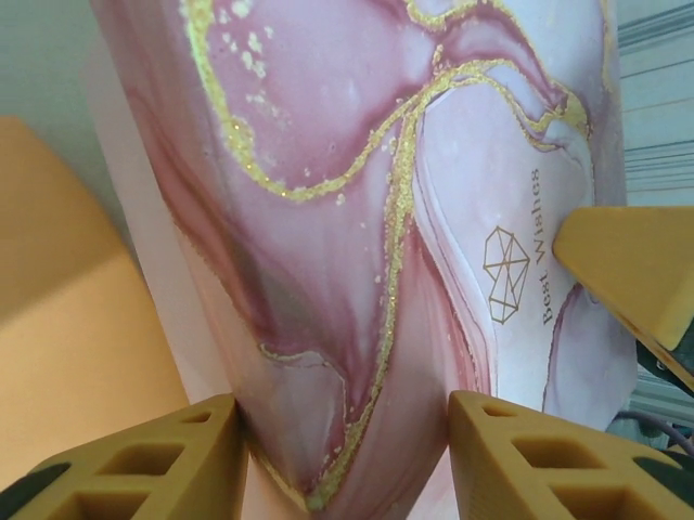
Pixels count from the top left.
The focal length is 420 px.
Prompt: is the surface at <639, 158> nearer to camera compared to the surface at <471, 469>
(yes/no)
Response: No

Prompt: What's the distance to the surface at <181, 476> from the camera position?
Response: Roughly 6.1 centimeters

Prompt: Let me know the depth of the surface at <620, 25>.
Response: Roughly 35.7 centimeters

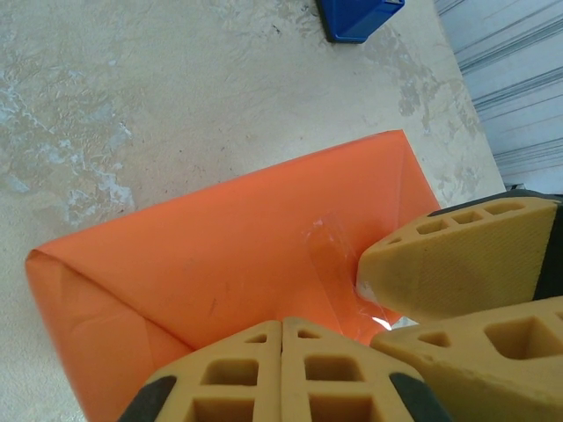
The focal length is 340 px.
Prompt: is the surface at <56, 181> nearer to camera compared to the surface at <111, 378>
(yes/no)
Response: No

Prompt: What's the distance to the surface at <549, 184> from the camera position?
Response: Roughly 63.1 centimeters

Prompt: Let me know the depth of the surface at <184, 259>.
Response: Roughly 9.4 centimeters

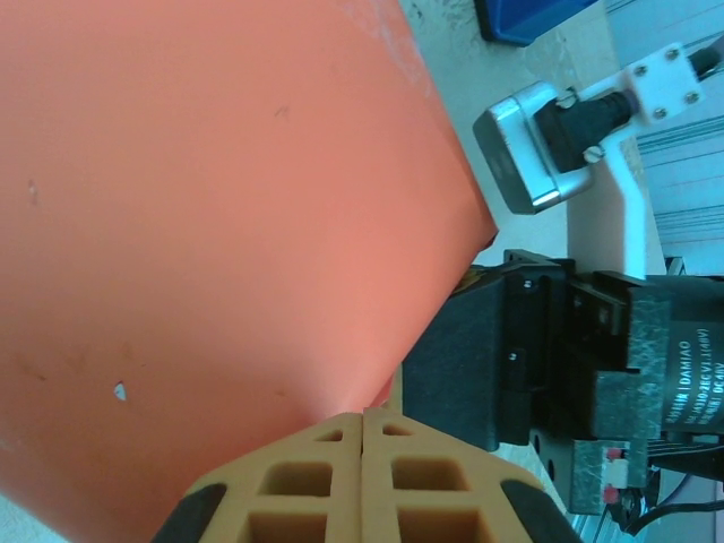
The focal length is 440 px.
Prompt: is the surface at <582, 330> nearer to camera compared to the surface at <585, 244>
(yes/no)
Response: Yes

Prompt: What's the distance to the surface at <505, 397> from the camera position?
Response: Roughly 15.1 centimeters

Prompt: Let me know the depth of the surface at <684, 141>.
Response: Roughly 57.1 centimeters

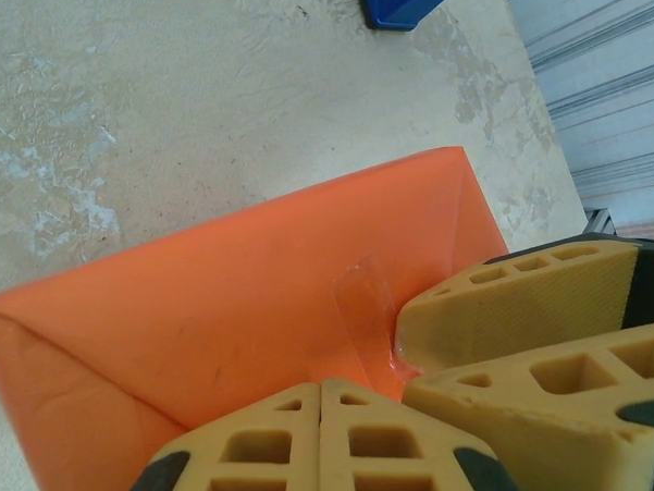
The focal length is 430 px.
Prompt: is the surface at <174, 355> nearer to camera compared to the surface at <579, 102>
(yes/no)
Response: Yes

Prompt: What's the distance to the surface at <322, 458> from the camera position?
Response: Roughly 6.1 centimeters

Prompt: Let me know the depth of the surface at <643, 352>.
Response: Roughly 7.0 centimeters

